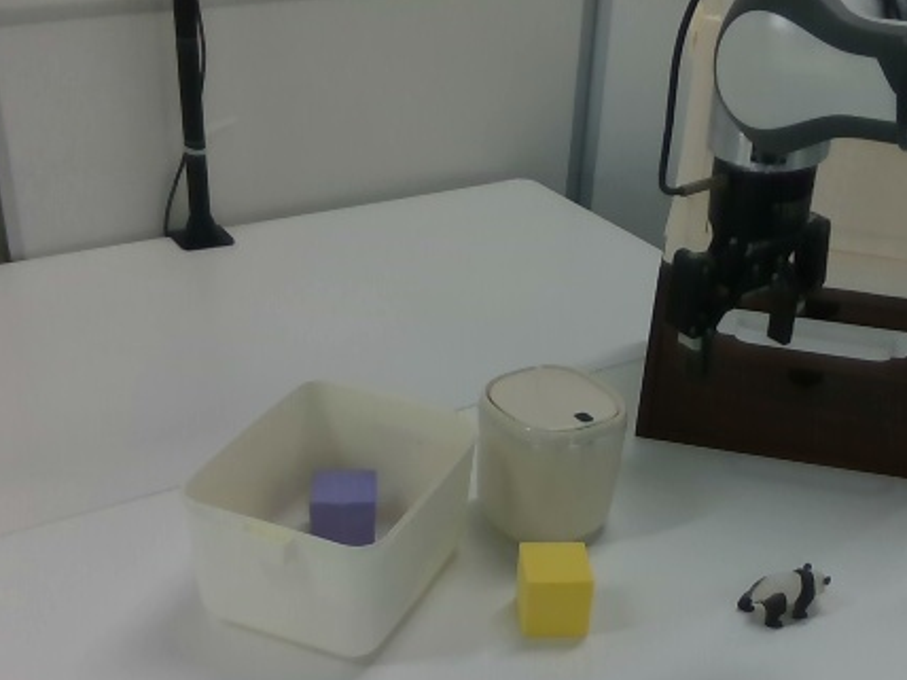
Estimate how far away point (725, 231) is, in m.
0.93
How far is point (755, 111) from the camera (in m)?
0.75
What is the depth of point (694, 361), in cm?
98.3
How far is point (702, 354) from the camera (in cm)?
98.0
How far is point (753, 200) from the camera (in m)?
0.91
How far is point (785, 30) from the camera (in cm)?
71.9
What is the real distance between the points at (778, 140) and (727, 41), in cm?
6.4
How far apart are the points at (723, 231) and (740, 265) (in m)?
0.03
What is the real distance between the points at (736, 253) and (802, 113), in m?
0.21
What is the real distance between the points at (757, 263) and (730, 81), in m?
0.21
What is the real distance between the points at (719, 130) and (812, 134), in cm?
16.3
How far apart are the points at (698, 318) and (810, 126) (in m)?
0.24
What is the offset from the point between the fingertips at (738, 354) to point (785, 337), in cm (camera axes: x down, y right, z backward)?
-1.5, 3.9, -1.4
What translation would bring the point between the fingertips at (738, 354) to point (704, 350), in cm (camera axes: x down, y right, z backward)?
0.2, -3.2, 4.5
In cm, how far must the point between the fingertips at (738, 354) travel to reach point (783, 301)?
5.5
